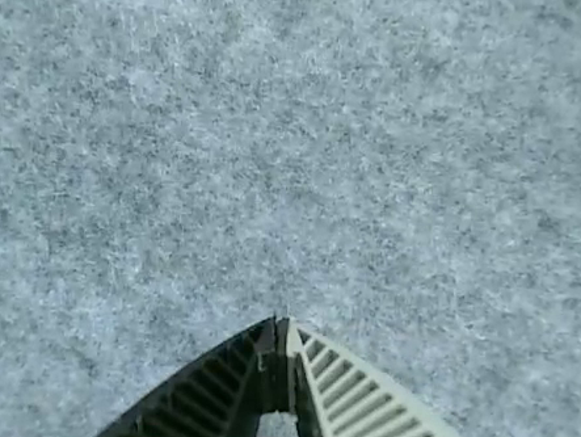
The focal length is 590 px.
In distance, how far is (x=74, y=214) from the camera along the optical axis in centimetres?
12.9

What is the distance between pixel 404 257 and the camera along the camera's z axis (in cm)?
12.7

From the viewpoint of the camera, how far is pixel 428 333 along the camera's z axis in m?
0.126

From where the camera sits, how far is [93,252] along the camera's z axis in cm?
12.9

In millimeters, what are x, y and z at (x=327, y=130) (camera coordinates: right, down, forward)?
(8, -19, 130)

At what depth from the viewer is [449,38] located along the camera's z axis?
0.428ft

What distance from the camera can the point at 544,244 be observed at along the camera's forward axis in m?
0.126

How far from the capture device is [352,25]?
0.131 meters

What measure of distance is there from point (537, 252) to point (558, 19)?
0.167 feet

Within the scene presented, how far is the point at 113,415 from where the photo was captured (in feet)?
0.414

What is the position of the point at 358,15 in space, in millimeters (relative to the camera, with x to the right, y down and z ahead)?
(15, -44, 132)

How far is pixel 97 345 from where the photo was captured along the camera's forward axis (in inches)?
5.01

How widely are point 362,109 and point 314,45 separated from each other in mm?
18

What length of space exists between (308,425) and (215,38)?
8.3cm

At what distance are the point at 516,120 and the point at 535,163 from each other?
10 mm

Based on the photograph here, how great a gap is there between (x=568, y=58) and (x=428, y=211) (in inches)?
1.76

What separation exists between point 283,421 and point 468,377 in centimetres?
4.0

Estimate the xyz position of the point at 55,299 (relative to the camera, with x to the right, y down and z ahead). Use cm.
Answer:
(-5.0, 1.7, 12.8)
